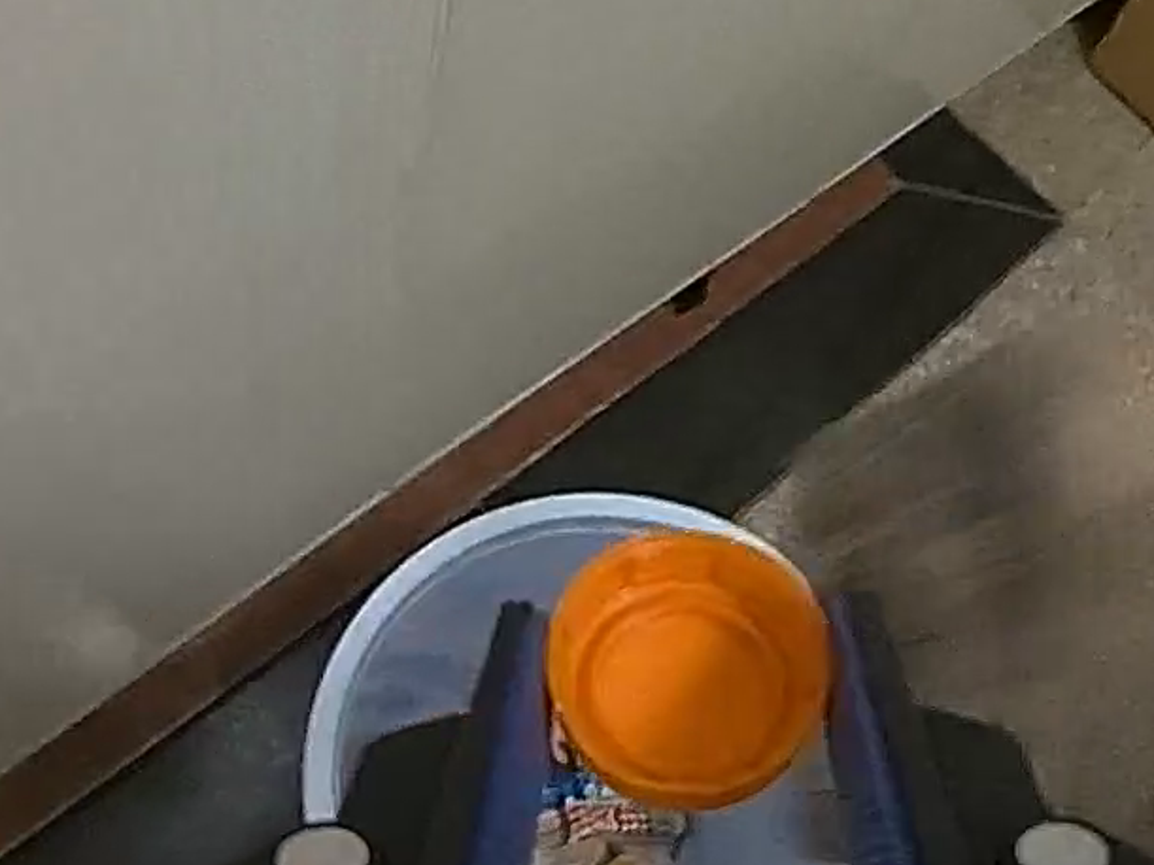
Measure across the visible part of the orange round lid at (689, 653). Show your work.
True span ~ 2.9 cm
Edges: (689, 533), (689, 809)
Span in pixels = 809 - 533 = 276 px
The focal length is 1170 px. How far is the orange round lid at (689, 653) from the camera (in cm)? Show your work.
Depth = focal length * true span / span in pixels = 1170 * 2.9 / 276 = 12.3 cm
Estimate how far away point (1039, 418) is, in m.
0.91
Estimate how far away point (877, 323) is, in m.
0.91
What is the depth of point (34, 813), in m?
0.56
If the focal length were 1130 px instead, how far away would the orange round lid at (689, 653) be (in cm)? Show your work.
Depth = focal length * true span / span in pixels = 1130 * 2.9 / 276 = 11.9 cm
